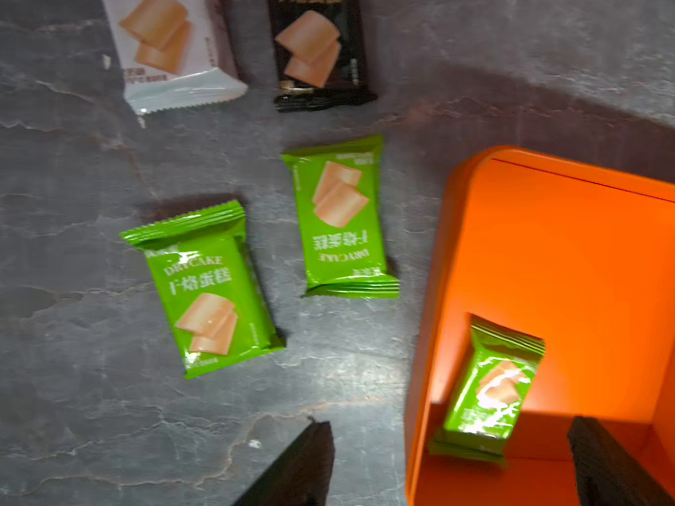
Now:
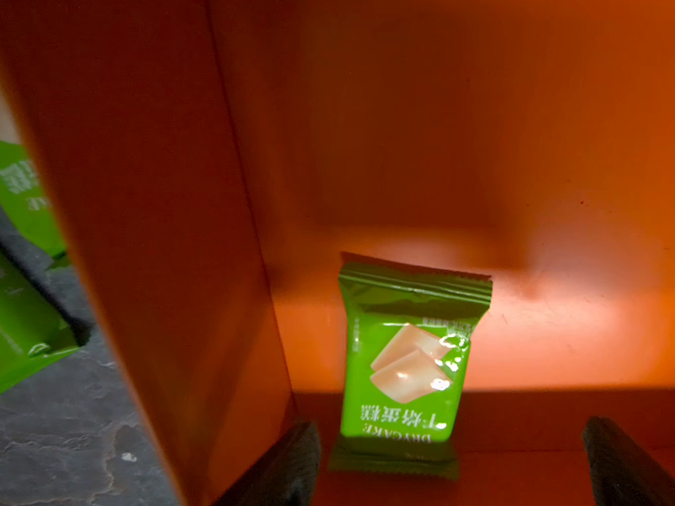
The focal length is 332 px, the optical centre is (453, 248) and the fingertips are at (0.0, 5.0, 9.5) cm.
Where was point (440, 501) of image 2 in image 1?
[494, 480]
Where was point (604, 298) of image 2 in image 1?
[596, 366]
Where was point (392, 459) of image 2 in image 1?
[469, 450]
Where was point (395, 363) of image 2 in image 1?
[492, 383]
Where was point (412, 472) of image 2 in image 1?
[480, 459]
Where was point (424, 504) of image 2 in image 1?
[488, 482]
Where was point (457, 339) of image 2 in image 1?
[528, 371]
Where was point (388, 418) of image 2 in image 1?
[477, 419]
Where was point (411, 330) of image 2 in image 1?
[506, 363]
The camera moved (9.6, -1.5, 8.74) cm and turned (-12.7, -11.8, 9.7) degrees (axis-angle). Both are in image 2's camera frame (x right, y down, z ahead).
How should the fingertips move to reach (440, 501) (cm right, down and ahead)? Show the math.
Same point in image 1: (494, 480)
Lens distortion: small
Without the rotation = (494, 480) rotated by (12.7, 11.8, -9.7) degrees = (588, 379)
Disparity in x = 588 - 440 = 148 px
Pixels from centre = 588 - 453 = 135 px
Depth = (focal length * move right - pixels from centre * move ahead) / disparity = (332 * 9.6 - 135 * 8.74) / 148 = (3187.2 - 1179.9) / 148 = 2007.3 / 148 = 13.6 cm
Right of the camera: about -0.5 cm
Down from the camera: about 9.7 cm
From the fingertips = (right, down, depth) - fingertips = (-0.5, 9.7, 13.6) - (0.0, 5.0, 9.5) = (-0.5, 4.7, 4.1) cm
Would closing now pinch that exact spot? no
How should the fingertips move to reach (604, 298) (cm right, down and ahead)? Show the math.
Same point in image 1: (596, 366)
Lens distortion: small
Without the rotation = (596, 366) rotated by (12.7, 11.8, -9.7) degrees = (690, 264)
Disparity in x = 690 - 604 = 86 px
Pixels from centre = 690 - 453 = 237 px
Depth = (focal length * move right - pixels from centre * move ahead) / disparity = (332 * 9.6 - 237 * 8.74) / 86 = (3187.2 - 2071.38) / 86 = 1115.82 / 86 = 13.0 cm
Right of the camera: about 5.9 cm
Down from the camera: about 1.8 cm
From the fingertips = (right, down, depth) - fingertips = (5.9, 1.8, 13.0) - (0.0, 5.0, 9.5) = (5.9, -3.2, 3.5) cm
Would closing now pinch that exact spot? no
